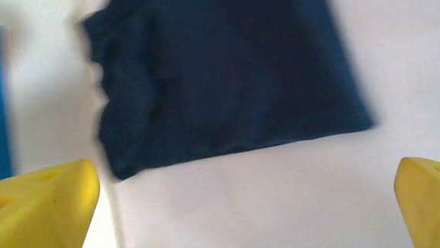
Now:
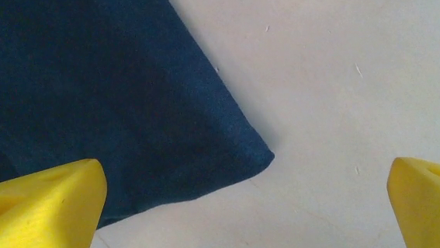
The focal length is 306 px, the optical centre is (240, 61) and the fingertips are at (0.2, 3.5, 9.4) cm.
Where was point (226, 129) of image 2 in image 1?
[351, 96]
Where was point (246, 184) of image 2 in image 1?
[352, 138]
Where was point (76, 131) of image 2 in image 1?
[243, 78]
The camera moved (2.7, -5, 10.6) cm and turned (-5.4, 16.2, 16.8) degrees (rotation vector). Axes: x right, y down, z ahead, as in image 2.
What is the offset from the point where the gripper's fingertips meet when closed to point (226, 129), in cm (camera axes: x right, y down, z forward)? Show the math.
Match in image 1: (351, 96)
Lens distortion: small
With the camera's turn undone = (351, 96) rotated by (5.4, -16.2, -16.8) degrees = (262, 47)
Disparity in y = 47 - 129 = -82 px
Pixels from centre = 47 - 61 = -14 px
Depth = (focal length * move down - pixels from centre * move ahead) / disparity = (306 * (-5) - (-14) * 10.6) / (-82) = (-1530 - (-148.4)) / (-82) = -1381.6 / (-82) = 16.8 cm
Right of the camera = (x - centre x) * depth / focal length = (226 - 240) * 16.8 / 306 = -0.8 cm
Down from the camera = (y - centre y) * depth / focal length = (129 - 61) * 16.8 / 306 = 3.7 cm
From the fingertips = (right, down, depth) - fingertips = (-0.8, 3.7, 16.8) - (0.2, 3.5, 9.4) = (-1.0, 0.2, 7.4) cm
If I closed now, would that point be between the fingertips? no
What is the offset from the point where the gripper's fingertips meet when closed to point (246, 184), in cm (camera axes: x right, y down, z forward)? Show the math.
Match in image 1: (352, 138)
Lens distortion: small
With the camera's turn undone = (352, 138) rotated by (5.4, -16.2, -16.8) degrees = (273, 84)
Disparity in y = 84 - 184 = -100 px
Pixels from centre = 84 - 61 = 23 px
Depth = (focal length * move down - pixels from centre * move ahead) / disparity = (306 * (-5) - 23 * 10.6) / (-100) = (-1530 - 243.8) / (-100) = -1773.8 / (-100) = 17.7 cm
Right of the camera = (x - centre x) * depth / focal length = (246 - 240) * 17.7 / 306 = 0.3 cm
Down from the camera = (y - centre y) * depth / focal length = (184 - 61) * 17.7 / 306 = 7.1 cm
From the fingertips = (right, down, depth) - fingertips = (0.3, 7.1, 17.7) - (0.2, 3.5, 9.4) = (0.1, 3.6, 8.3) cm
If I closed now, would that point be between the fingertips? no
